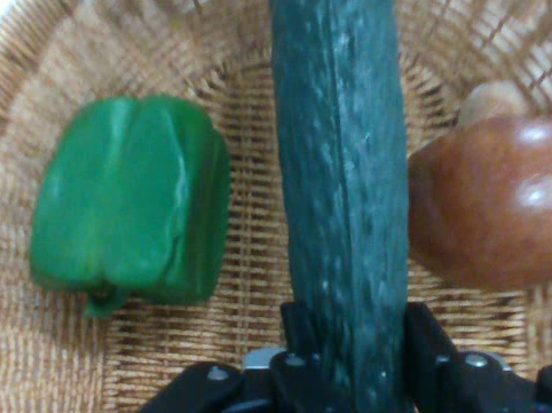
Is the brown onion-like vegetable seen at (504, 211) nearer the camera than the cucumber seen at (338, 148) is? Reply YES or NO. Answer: NO
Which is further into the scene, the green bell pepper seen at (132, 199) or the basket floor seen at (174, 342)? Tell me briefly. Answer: That's the basket floor.
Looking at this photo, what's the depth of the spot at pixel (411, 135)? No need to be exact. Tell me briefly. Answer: The spot at pixel (411, 135) sits about 30 cm away.
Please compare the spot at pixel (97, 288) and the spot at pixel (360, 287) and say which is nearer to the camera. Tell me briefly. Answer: The nearer one is the spot at pixel (360, 287).
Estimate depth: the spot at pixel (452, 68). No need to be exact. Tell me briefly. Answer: It's roughly 30 cm from the lens.
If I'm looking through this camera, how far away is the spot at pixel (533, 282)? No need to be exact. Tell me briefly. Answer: The depth is 25 cm.
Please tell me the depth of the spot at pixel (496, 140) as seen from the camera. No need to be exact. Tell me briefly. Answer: Estimated at 23 cm.
